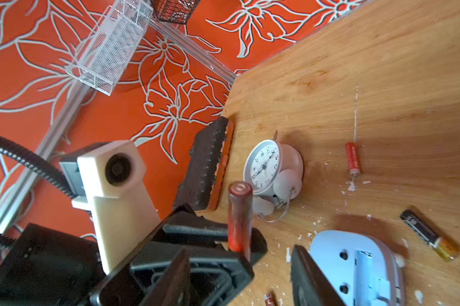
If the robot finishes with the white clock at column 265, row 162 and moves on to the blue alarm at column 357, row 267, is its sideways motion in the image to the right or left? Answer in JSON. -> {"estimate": "right"}
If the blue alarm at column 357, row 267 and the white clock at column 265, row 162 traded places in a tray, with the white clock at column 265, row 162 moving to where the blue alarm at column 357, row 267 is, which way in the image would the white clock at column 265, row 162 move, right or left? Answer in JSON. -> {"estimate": "right"}
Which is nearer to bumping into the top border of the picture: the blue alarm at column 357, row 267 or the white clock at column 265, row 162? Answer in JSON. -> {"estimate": "the white clock"}
